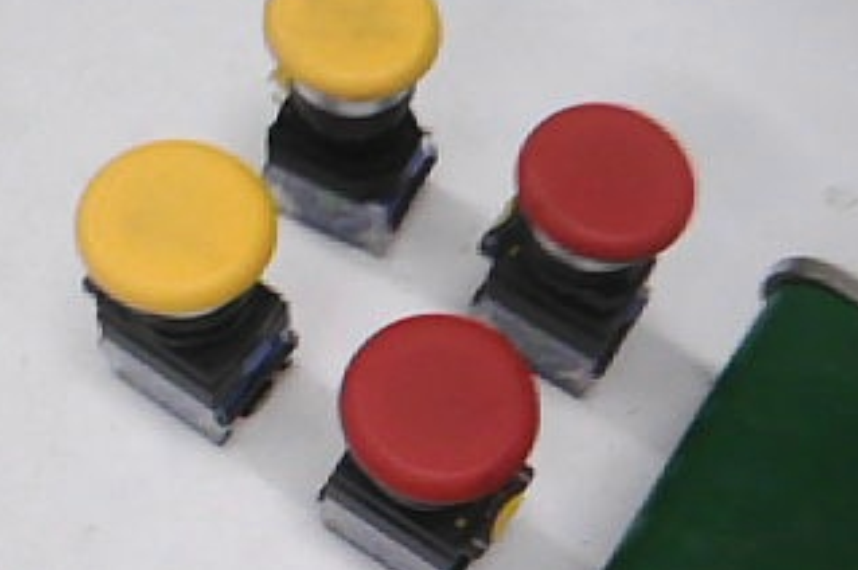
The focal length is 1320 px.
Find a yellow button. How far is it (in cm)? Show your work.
Location: (178, 219)
Edges: (76, 228), (275, 228)
Apparent span = 275 - 76 = 199 px
Real span ~ 3.7 cm
Distance = focal length * real span / apparent span = 1320 * 3.7 / 199 = 24.5 cm
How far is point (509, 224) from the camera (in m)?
0.304
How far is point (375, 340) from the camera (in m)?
0.251
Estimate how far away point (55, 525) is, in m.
0.304
